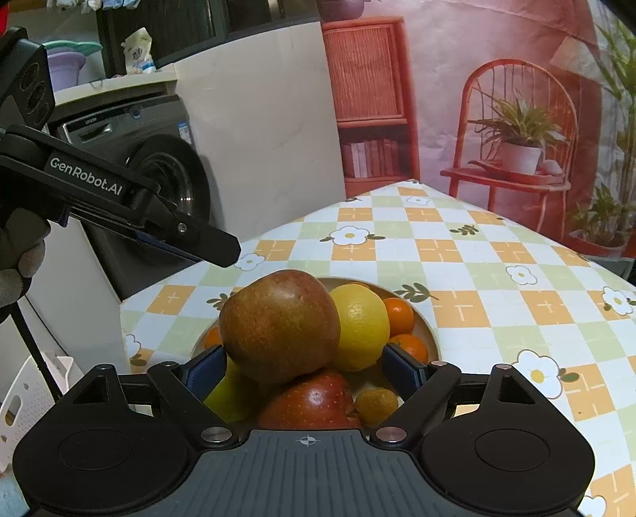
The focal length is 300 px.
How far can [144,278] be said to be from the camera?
35.34 inches

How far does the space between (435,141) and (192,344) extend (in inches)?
29.33

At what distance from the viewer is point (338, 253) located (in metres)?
0.38

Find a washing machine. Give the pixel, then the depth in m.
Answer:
(158, 167), 0.979 m

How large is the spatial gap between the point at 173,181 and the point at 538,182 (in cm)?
128.1

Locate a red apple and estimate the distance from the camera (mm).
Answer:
(313, 402), 138 mm

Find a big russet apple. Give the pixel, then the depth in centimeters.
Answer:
(280, 324), 12.2 centimeters

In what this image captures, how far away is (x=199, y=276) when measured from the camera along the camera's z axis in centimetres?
38.4

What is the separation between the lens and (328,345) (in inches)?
5.26

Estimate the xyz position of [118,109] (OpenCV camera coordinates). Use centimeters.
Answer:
(-60.4, -54.8, 71.2)

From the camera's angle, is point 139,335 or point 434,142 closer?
point 139,335

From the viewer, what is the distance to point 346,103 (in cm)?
67.0

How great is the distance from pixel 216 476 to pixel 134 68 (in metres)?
1.47

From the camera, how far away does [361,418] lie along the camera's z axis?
0.17m

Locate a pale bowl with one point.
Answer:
(427,332)

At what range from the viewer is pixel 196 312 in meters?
0.32

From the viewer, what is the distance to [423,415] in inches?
2.47

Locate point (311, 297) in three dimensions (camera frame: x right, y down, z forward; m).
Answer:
(0.003, 0.009, 0.130)

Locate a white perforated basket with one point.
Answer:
[28,393]

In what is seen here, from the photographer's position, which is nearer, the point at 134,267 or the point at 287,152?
the point at 134,267

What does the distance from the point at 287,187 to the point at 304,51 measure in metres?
0.56

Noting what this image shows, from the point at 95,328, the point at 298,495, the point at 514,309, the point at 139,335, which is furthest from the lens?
the point at 95,328
